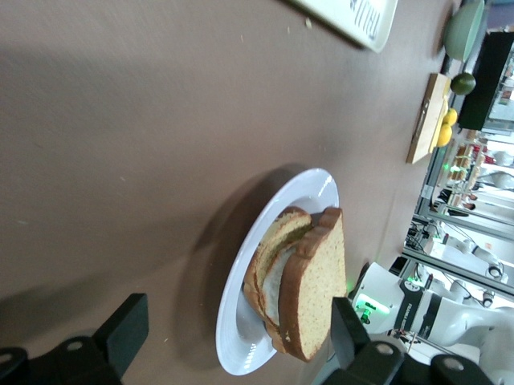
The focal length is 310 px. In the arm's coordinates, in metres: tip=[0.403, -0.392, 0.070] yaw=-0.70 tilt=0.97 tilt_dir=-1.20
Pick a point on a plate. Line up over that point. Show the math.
Plate: at (243, 341)
Where the gripper would land: (151, 257)
Offset right in the picture ≈ 0.060 m
Offset up in the picture ≈ -0.130 m
Picture right, in the arm's axes = (cos(yaw), sin(yaw)) = (cos(-0.70), sin(-0.70)) = (0.765, -0.644)
Picture up, in the arm's axes = (-sin(yaw), cos(yaw)) = (0.644, 0.765)
Move = offset right * picture right + offset up * picture up = 0.060 * (0.765, -0.644) + (-0.130) * (0.644, 0.765) = (-0.038, -0.138) m
New position = tip + move = (0.403, -0.392) + (-0.038, -0.138) = (0.365, -0.530) m
Length of the move = sqrt((-0.038)^2 + (-0.138)^2) = 0.143 m
Already lined up (within 0.02 m)? 0.143 >= 0.02, so no
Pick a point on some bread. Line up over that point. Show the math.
Bread: at (313, 276)
Where the gripper would land: (151, 257)
Offset right in the picture ≈ 0.116 m
Offset up in the picture ≈ -0.067 m
Picture right, in the arm's axes = (cos(yaw), sin(yaw)) = (cos(-0.70), sin(-0.70)) = (0.765, -0.644)
Picture up, in the arm's axes = (-sin(yaw), cos(yaw)) = (0.644, 0.765)
Move = offset right * picture right + offset up * picture up = 0.116 * (0.765, -0.644) + (-0.067) * (0.644, 0.765) = (0.046, -0.126) m
New position = tip + move = (0.403, -0.392) + (0.046, -0.126) = (0.449, -0.518) m
Length of the move = sqrt(0.046^2 + (-0.126)^2) = 0.134 m
Already lined up (within 0.02 m)? 0.134 >= 0.02, so no
